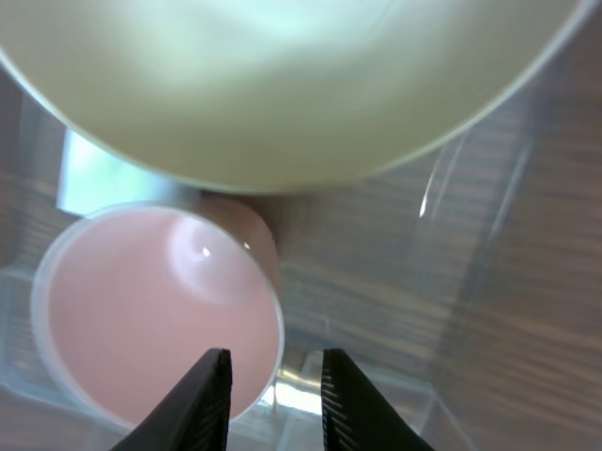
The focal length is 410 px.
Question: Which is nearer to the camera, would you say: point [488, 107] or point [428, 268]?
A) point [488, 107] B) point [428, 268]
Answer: A

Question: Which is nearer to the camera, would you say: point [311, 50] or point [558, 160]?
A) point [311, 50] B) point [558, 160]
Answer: A

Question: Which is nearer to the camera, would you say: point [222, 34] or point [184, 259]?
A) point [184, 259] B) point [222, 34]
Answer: B

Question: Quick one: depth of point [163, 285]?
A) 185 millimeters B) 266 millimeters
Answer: A

